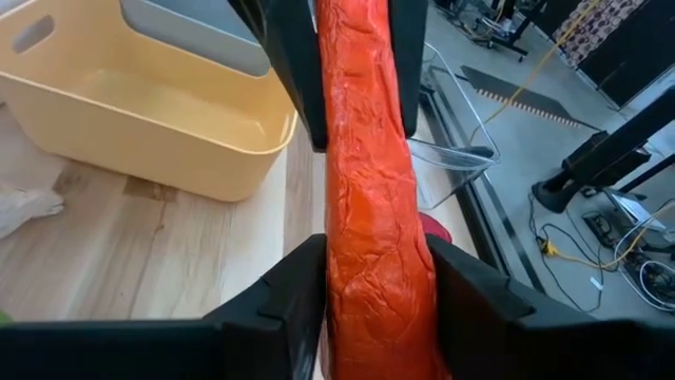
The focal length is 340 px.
Question: how far from the carrot at (383, 317) are the gripper tips right now
Reply in plain English.
Answer: It's 3.2 cm.

